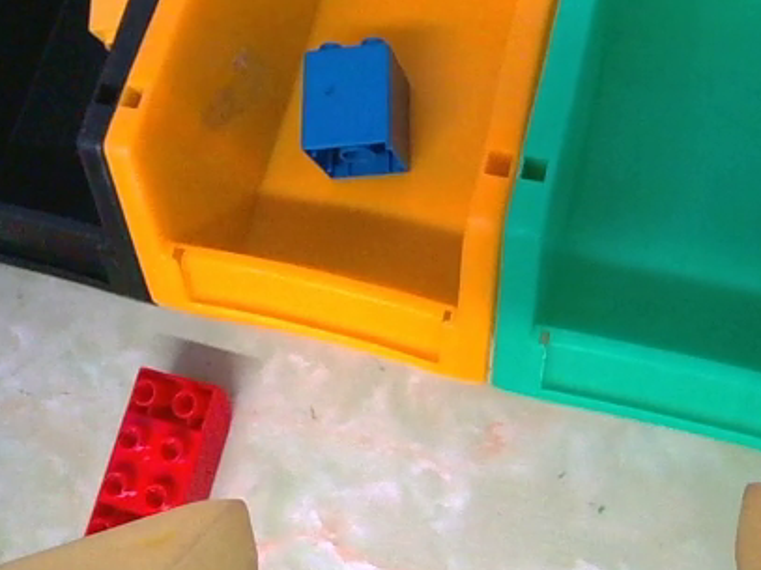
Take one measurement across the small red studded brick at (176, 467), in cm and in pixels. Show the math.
Physical span ≈ 3.6 cm
Opposite edges: (113, 446), (214, 480)
Span in the image = √((214 − 113)² + (480 − 446)²) = 107 px
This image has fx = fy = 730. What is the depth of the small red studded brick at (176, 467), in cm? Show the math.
Distance = focal length × physical span / span in the image = 730 × 3.6 / 107 = 24.6 cm
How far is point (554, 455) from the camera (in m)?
0.250
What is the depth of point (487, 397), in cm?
25.8
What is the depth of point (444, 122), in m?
0.283
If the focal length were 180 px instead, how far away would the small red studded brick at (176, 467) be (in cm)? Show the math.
Distance = focal length × physical span / span in the image = 180 × 3.6 / 107 = 6.1 cm
